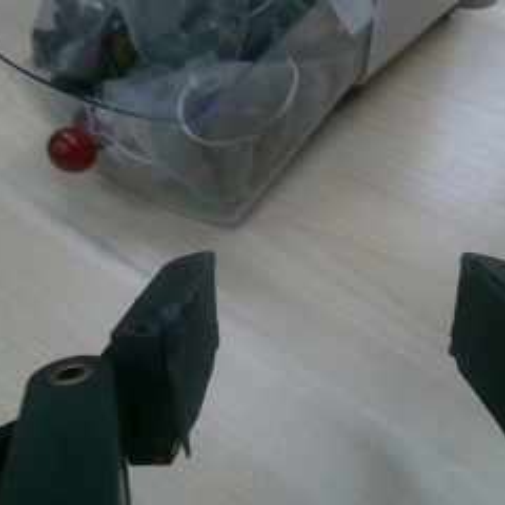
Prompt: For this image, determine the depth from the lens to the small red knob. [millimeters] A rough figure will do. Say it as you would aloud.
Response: one hundred sixty-nine millimetres

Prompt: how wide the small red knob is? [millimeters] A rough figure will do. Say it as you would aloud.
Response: sixteen millimetres

